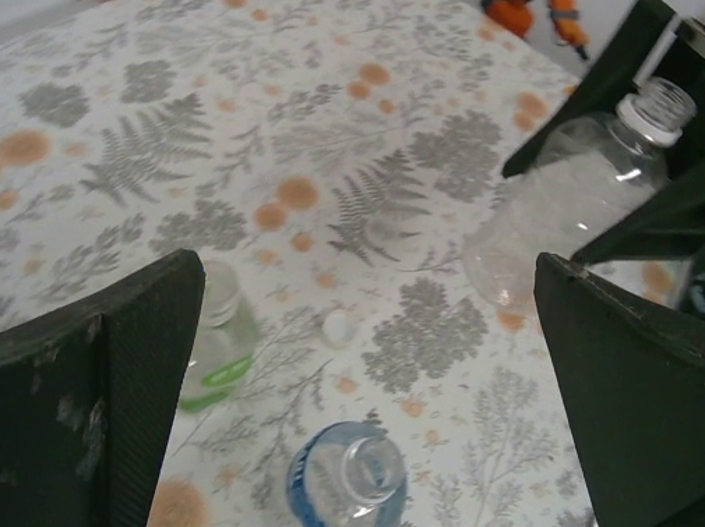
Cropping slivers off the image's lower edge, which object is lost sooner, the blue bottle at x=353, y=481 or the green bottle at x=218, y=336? the blue bottle
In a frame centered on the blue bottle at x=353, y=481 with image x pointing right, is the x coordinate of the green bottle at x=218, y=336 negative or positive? negative
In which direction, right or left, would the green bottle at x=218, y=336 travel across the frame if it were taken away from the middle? left
